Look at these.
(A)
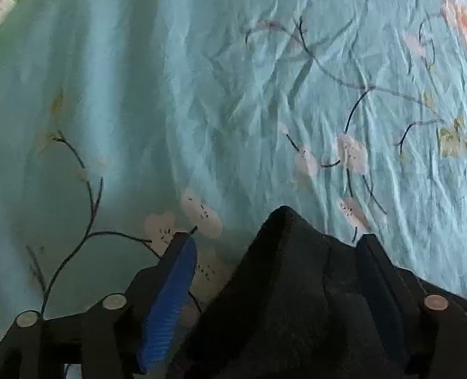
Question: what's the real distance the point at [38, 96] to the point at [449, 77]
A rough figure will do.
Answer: 36 cm

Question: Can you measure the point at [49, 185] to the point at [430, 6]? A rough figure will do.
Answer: 43 cm

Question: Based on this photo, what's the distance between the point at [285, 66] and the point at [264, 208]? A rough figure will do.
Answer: 10 cm

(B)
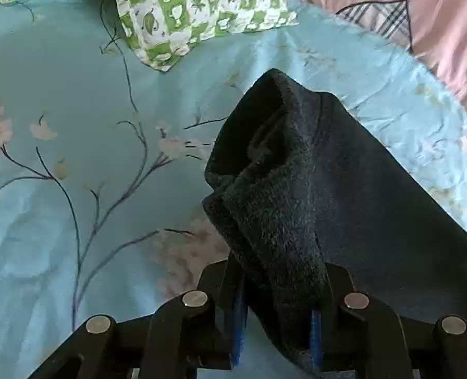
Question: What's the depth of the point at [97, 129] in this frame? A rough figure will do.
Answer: 24 cm

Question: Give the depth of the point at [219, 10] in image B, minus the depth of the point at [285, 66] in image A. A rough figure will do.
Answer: 18 cm

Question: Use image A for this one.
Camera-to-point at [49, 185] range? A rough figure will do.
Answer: 15 cm

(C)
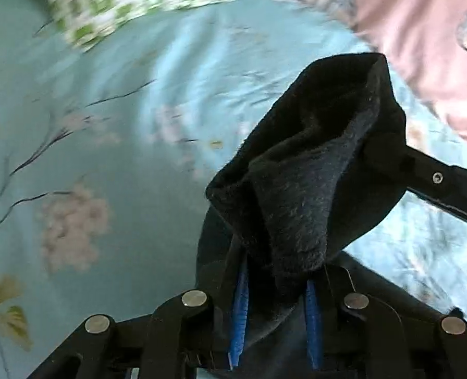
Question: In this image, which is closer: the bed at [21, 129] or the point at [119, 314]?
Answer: the point at [119, 314]

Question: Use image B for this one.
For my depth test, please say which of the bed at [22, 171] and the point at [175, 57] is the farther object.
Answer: the point at [175, 57]

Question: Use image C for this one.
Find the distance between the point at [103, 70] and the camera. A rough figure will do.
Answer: 32 cm

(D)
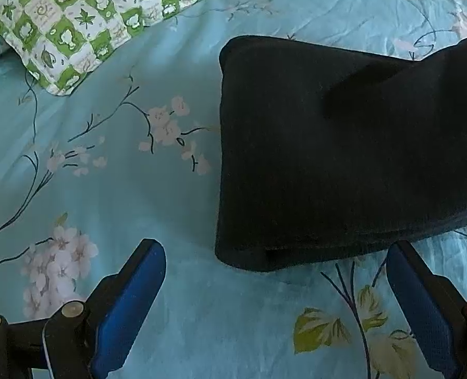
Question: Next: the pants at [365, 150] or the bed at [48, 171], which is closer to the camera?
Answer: the pants

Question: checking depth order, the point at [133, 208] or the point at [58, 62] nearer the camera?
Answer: the point at [133, 208]

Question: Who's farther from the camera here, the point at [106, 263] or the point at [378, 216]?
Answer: the point at [106, 263]

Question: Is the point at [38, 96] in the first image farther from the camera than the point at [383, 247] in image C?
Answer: no

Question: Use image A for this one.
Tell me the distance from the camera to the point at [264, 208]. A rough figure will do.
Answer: 18 cm

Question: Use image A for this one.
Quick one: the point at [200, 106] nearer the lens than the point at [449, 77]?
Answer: yes

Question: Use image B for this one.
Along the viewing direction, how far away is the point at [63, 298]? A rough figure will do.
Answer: 16 cm

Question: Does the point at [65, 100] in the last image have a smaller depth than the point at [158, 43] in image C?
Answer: yes

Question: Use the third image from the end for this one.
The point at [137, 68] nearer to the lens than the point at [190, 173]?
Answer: no

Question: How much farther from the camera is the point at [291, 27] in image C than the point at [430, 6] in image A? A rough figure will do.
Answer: 22 cm

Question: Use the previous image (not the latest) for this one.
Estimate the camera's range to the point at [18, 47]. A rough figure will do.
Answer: 28 cm

